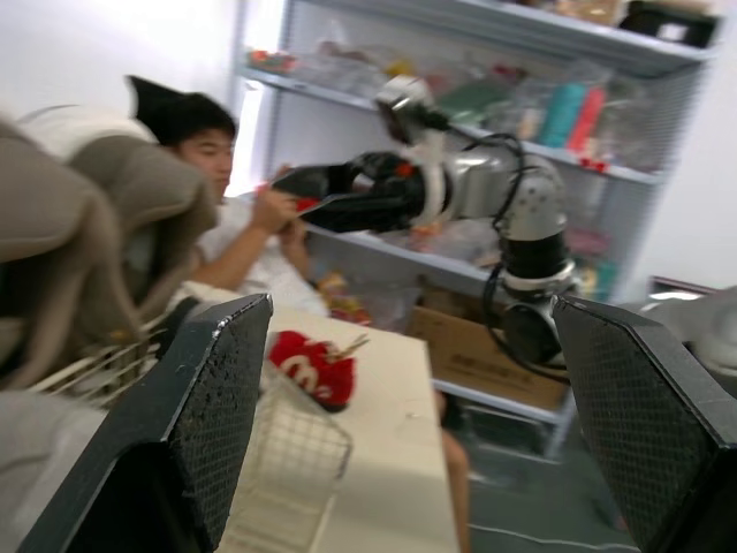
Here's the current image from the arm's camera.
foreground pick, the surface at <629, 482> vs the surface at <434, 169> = the surface at <629, 482>
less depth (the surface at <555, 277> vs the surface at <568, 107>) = the surface at <555, 277>
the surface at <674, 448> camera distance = 65 mm
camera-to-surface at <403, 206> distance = 368 mm
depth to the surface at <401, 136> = 390 mm
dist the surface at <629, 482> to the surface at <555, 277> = 383 mm
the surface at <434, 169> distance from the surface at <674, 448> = 336 mm
